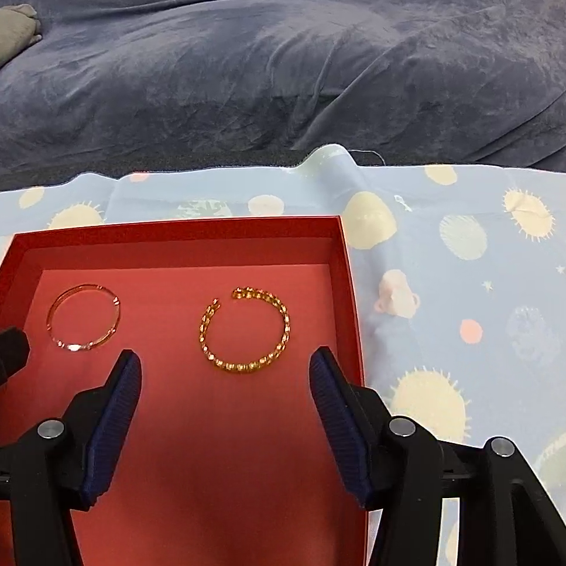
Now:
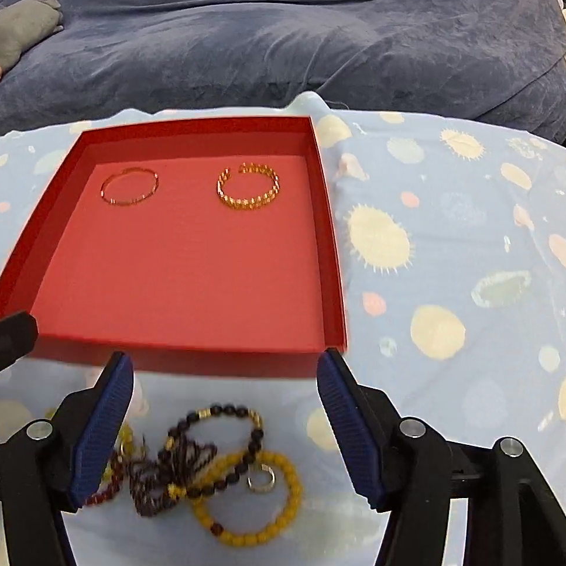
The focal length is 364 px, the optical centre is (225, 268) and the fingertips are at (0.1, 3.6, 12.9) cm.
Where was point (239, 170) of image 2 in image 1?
[232, 296]
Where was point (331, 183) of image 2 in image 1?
[367, 323]
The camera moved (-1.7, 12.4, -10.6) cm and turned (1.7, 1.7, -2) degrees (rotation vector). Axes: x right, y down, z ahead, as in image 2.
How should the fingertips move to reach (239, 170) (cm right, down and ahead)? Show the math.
In image 1: (232, 296)
Lens distortion: small
With the camera's turn undone = (232, 296) rotated by (-1.7, -1.7, 2) degrees = (220, 307)
Disparity in y = 307 - 170 = 137 px
Pixels from centre = 307 - 268 = 39 px
Depth = (focal length * move down - pixels from centre * move ahead) / disparity = (364 * 12.4 - 39 * (-10.6)) / 137 = (4513.6 - (-413.4)) / 137 = 4927 / 137 = 36.0 cm
Right of the camera ~ 1.4 cm
Down from the camera ~ -9.9 cm
Offset = (right, down, depth) - fingertips = (1.4, -9.9, 36.0) - (0.1, 3.6, 12.9) = (1.3, -13.5, 23.1) cm
Between the fingers? no
